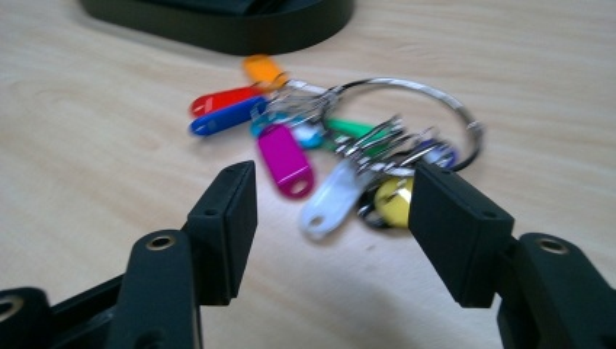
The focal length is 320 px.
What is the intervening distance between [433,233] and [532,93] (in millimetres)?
156

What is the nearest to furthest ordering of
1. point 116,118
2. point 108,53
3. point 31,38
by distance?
point 116,118 → point 108,53 → point 31,38

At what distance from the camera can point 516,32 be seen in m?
0.229

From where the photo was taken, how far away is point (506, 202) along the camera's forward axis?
14.5 cm

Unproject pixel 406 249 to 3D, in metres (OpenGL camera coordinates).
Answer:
(0.042, -0.032, -0.135)

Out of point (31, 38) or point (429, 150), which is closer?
point (429, 150)

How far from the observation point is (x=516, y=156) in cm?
16.1

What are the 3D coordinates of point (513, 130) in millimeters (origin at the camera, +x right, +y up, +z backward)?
(113, 24, -172)

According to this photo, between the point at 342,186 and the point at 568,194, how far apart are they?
0.344 feet

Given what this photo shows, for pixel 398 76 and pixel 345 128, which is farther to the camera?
pixel 398 76

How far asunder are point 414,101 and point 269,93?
8.9 cm

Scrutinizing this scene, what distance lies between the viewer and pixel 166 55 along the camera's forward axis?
244 mm

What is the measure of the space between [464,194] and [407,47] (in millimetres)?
180

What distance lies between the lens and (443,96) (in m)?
0.189

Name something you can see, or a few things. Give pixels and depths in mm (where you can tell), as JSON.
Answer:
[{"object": "yellow tag", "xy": [394, 201], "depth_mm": 137}, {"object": "white tag", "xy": [329, 197], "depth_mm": 148}, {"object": "large metal ring", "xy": [342, 137]}]

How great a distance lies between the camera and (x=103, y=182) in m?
0.171

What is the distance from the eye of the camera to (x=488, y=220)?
0.069 m

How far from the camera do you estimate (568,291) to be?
0.054 m
